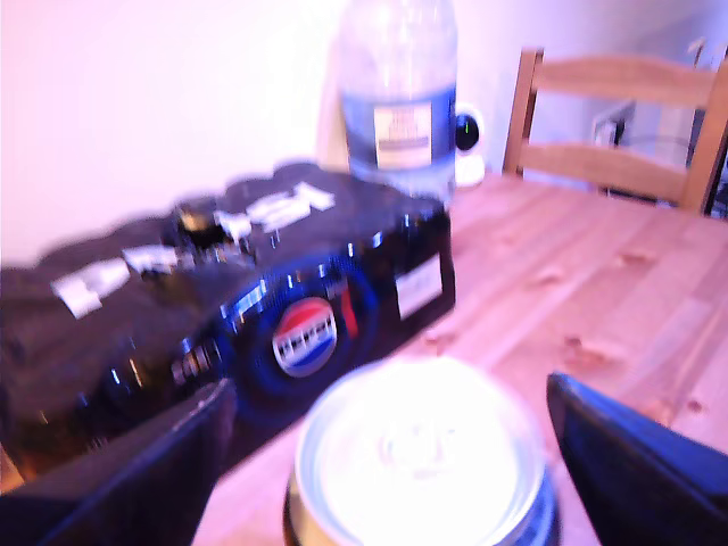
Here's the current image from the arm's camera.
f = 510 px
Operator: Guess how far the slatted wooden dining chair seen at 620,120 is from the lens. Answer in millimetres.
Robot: 1475 millimeters.
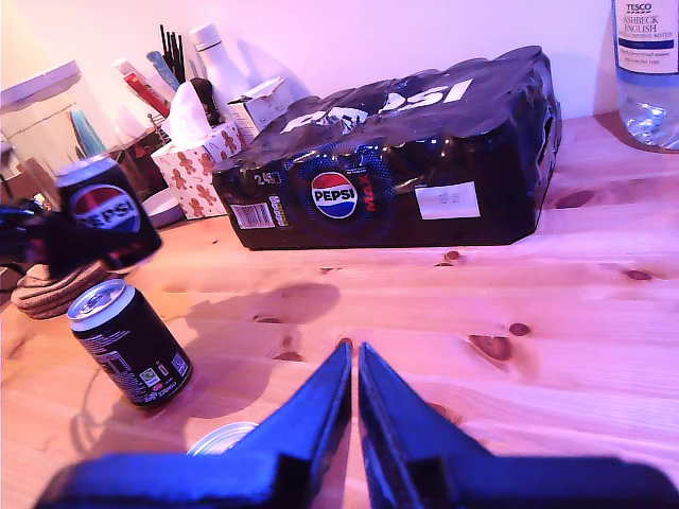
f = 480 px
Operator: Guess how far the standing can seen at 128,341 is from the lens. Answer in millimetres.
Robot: 424 millimeters.
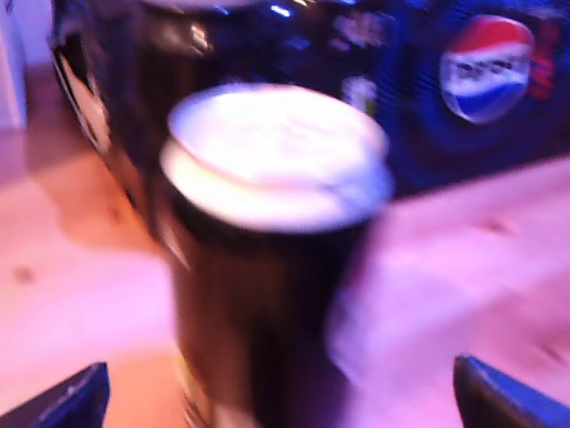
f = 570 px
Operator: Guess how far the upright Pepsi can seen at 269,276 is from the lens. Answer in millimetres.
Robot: 145 millimeters.
